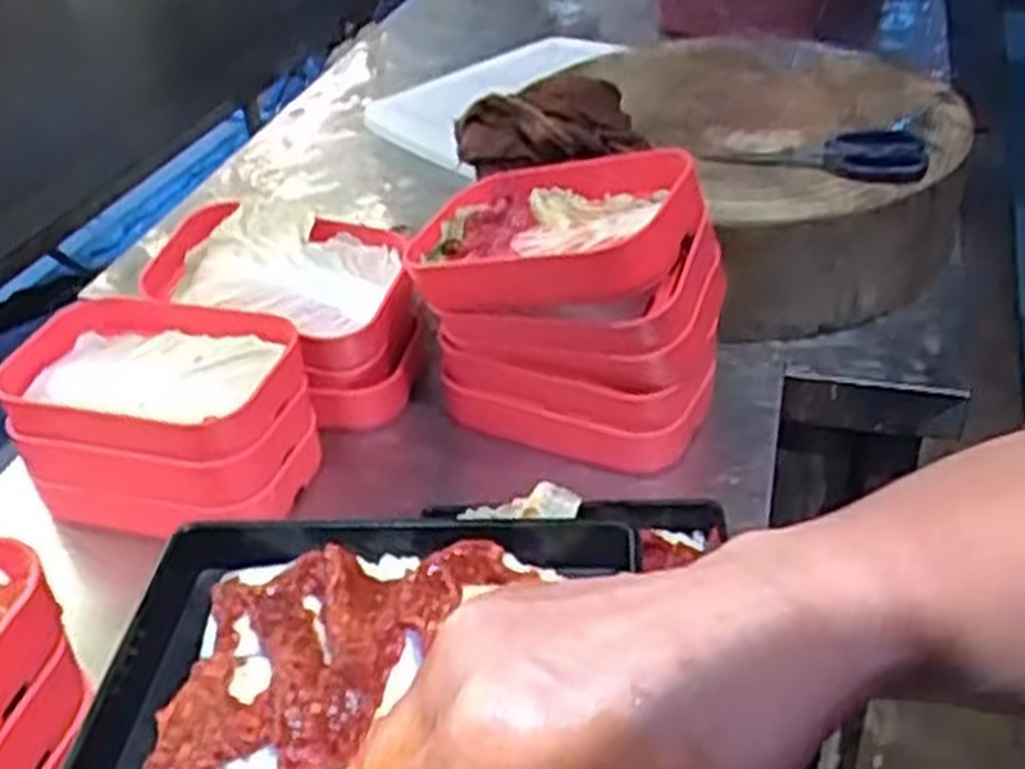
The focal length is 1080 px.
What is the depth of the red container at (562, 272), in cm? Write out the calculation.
Opposite edges: (404, 261), (702, 214)
Physical size ≈ 19.4 cm
Apparent size = √((702 - 404)² + (261 - 214)²) = 302 px
Depth = focal length × physical size / apparent size = 1080 × 19.4 / 302 = 69.4 cm
